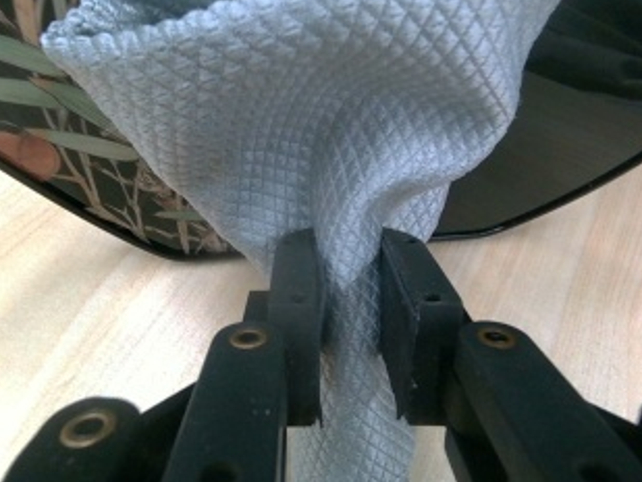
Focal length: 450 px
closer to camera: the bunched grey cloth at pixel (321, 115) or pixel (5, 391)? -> bunched grey cloth at pixel (321, 115)
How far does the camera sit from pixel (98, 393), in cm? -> 11.9
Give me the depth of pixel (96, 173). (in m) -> 0.096
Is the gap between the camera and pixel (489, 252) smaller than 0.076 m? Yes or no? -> No.
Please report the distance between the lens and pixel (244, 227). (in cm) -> 9.4
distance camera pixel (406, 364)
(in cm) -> 7.7
